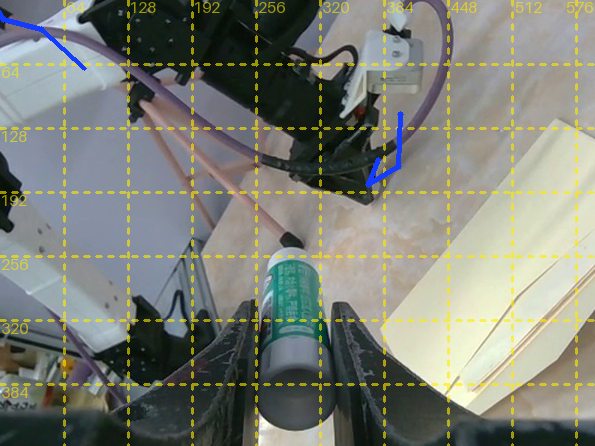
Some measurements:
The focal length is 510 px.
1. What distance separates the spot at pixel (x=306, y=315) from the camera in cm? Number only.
13.6
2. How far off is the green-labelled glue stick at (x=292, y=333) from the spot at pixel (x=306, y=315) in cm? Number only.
1.1
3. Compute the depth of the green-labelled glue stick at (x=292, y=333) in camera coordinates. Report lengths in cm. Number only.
12.6
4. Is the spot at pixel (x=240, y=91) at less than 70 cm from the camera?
Yes.
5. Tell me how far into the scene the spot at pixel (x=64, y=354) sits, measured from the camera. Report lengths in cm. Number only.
99.2
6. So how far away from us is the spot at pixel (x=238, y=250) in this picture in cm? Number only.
76.7
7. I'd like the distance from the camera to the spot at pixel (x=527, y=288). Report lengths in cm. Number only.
33.6
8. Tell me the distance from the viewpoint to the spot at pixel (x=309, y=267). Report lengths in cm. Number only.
16.7
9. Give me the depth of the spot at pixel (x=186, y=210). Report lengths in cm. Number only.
92.7
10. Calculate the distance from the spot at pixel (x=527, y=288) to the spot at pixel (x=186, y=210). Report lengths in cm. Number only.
69.1
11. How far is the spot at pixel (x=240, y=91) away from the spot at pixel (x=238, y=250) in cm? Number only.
37.8
